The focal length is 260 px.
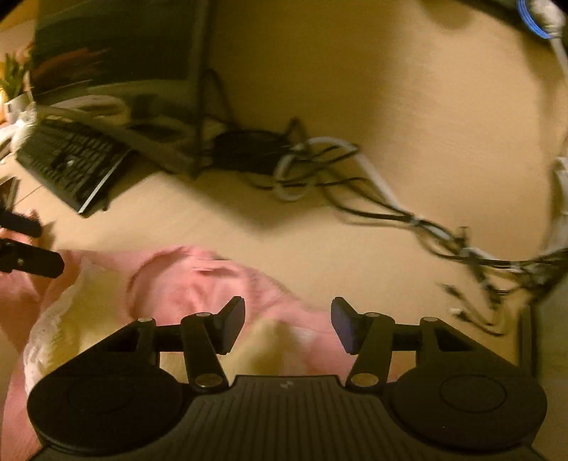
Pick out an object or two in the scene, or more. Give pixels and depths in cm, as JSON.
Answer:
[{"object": "pale wooden desk", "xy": [320, 229], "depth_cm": 26.8}, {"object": "black keyboard", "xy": [70, 166], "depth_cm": 26.0}]

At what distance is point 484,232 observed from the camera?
0.892 ft

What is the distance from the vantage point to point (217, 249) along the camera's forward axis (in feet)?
0.78

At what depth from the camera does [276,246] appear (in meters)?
0.25

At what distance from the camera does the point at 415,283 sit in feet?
0.75

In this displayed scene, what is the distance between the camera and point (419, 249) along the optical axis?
26.2 cm

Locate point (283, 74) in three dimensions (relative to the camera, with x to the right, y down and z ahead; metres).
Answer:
(-0.008, -0.230, 0.300)

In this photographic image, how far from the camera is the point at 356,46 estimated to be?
23.7 centimetres

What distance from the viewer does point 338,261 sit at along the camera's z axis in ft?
0.79

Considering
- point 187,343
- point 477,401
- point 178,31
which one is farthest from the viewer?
point 178,31

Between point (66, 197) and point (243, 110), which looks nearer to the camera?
point (66, 197)

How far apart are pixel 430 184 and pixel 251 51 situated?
301 mm

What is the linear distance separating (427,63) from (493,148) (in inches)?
4.87

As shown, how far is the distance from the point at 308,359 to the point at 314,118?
11.35 inches

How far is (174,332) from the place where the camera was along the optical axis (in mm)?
85

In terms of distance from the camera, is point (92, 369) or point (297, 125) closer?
point (92, 369)

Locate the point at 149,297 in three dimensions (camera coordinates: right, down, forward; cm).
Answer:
(-11.1, 4.2, 18.6)

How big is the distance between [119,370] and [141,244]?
20.6 cm
